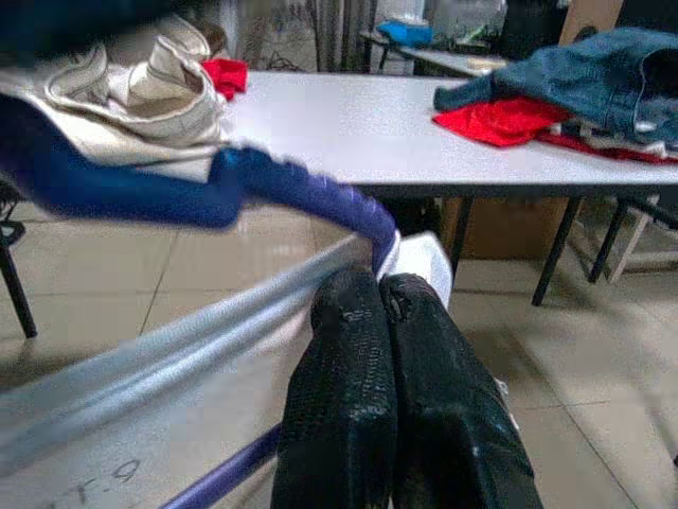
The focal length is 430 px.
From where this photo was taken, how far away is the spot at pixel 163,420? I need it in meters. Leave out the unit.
0.089
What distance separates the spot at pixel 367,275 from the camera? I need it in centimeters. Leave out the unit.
8.6
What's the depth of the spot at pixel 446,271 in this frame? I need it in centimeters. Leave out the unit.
11.2
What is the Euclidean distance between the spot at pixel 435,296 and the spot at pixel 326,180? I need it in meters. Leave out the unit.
0.033
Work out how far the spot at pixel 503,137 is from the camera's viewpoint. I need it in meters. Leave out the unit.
0.609
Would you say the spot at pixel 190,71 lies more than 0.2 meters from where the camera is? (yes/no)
yes
